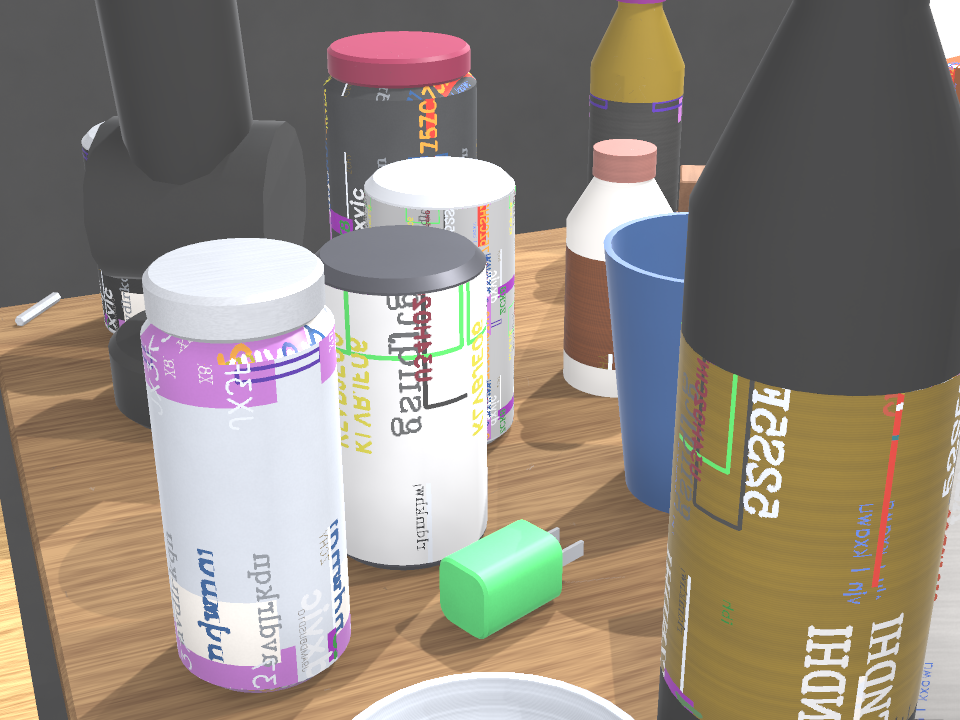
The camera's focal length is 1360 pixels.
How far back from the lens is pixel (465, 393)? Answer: Approximately 20.0 in.
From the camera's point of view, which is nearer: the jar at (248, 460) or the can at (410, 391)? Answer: The jar is closer.
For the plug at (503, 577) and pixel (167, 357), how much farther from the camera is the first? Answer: It's 2.8 in deeper.
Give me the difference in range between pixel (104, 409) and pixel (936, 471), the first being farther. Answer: It's 12.2 in deeper.
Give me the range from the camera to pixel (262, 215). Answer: I'd estimate 23.3 in.
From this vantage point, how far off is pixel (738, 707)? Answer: It's roughly 14.8 in from the lens.
